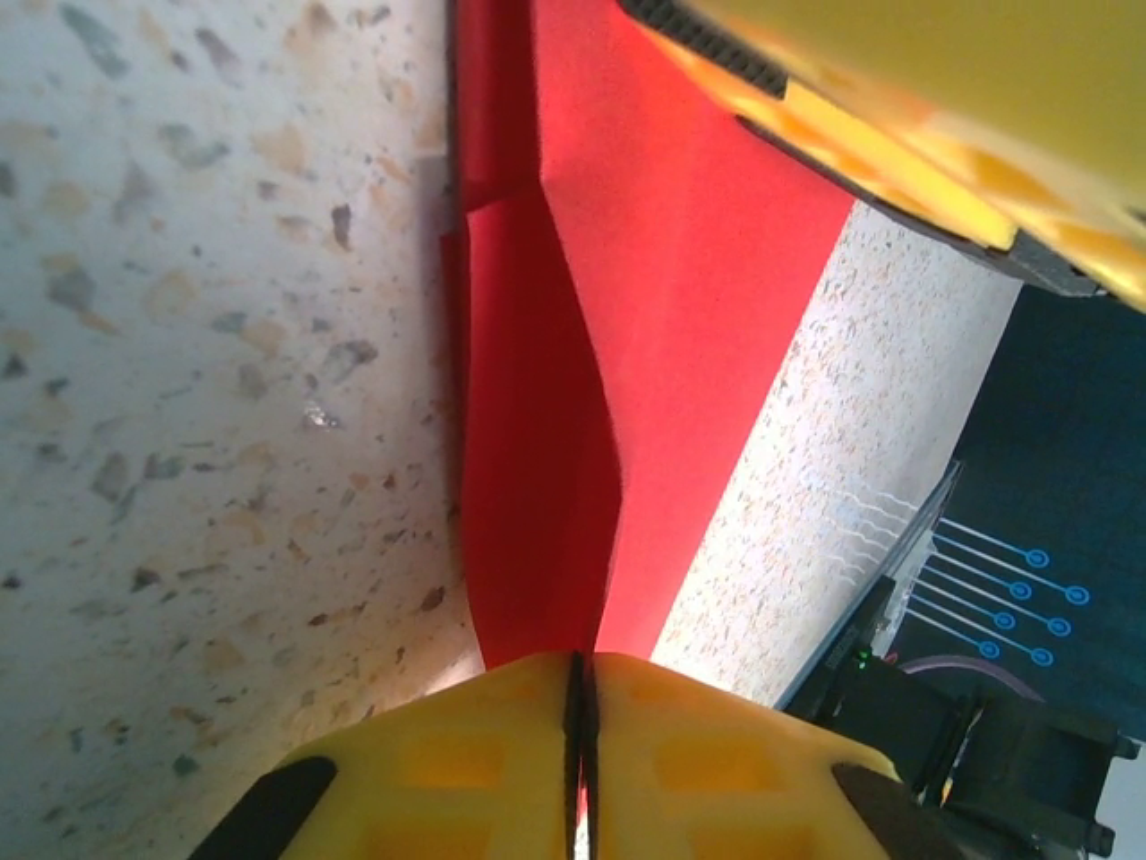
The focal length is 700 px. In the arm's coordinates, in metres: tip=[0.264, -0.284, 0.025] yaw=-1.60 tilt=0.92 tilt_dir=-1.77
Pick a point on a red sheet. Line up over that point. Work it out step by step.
Red sheet: pixel (638, 255)
Spot straight below the gripper: (493, 625)
Offset right in the image ≈ 0.027 m
Offset up in the image ≈ 0.049 m
Image right, in the arm's axes = (cos(yaw), sin(yaw)) = (cos(-1.60), sin(-1.60)) = (-0.029, -1.000)
Image up, in the arm's axes = (-sin(yaw), cos(yaw)) = (1.000, -0.029)
Move = offset right · image right + offset up · image up = 0.027 · (-0.029, -1.000) + 0.049 · (1.000, -0.029) = (0.048, -0.028) m
New position = tip + move = (0.264, -0.284) + (0.048, -0.028) = (0.312, -0.312) m
Distance to move = √(0.048² + (-0.028)²) = 0.056 m
Lined up to begin with (within 0.02 m)? 0.056 ≥ 0.02, so no
